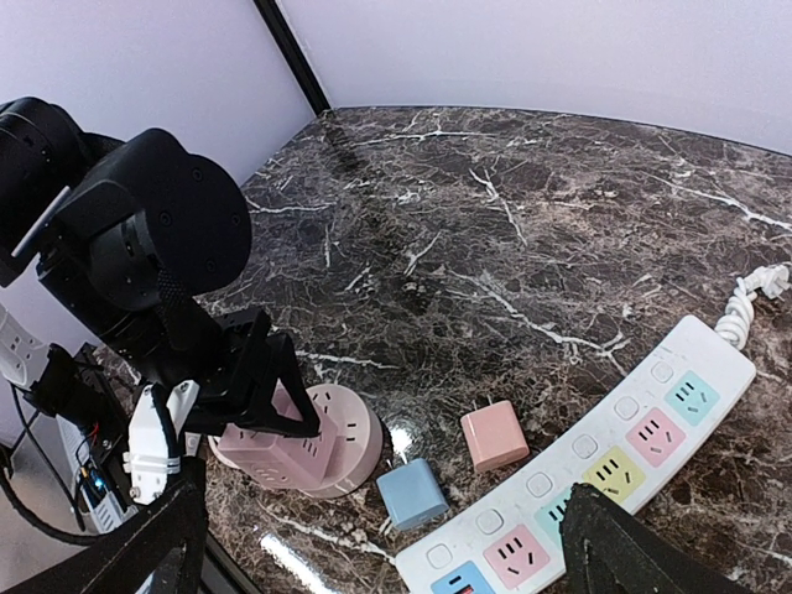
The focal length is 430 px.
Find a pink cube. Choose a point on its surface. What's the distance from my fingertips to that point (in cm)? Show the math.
Where the fingertips would meet: at (385, 513), depth ≈ 9.4 cm
Pink cube: at (493, 432), depth ≈ 29.8 cm
Forward = object depth - fingertip depth = 29.8 - 9.4 = 20.4 cm
Right of the fingertips ≈ 8.0 cm
Down from the fingertips ≈ 4.8 cm
Distance = √(forward² + right² + down²) = √(20.4² + 8.0² + 4.8²) = 22.4 cm
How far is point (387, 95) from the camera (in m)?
0.793
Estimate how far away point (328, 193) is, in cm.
64.1
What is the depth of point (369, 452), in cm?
32.8
